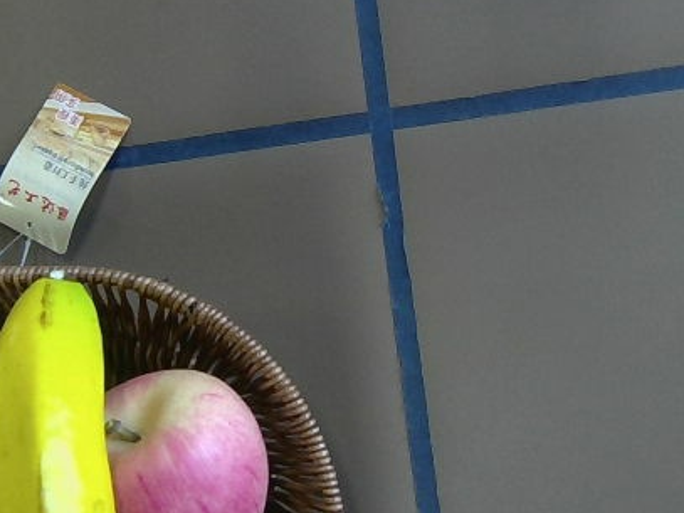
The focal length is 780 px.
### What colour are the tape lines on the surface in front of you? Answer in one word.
Blue

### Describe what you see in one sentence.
A brown woven basket holding a banana and an apple sits on a grey surface marked with crossing strips of tape, with a paper tag lying beside it.

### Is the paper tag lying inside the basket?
No, the paper tag is lying outside the basket.

### distance camera the pink apple at column 185, row 480
I need it in centimeters. Return JSON.
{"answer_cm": 28.2}

